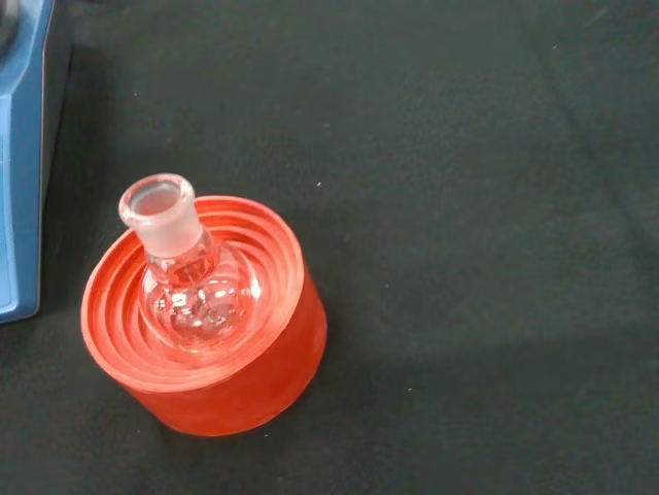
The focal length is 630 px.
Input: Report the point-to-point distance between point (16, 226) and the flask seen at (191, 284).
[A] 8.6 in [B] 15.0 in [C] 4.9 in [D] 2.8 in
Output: C
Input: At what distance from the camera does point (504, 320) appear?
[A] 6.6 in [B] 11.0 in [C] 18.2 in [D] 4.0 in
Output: B
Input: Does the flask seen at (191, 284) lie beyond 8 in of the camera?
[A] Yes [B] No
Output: A
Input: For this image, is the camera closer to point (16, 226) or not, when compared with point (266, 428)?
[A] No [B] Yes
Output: A
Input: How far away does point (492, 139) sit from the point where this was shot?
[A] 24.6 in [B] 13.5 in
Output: B
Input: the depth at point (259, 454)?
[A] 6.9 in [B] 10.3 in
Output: B
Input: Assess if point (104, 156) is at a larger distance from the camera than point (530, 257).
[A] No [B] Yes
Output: B
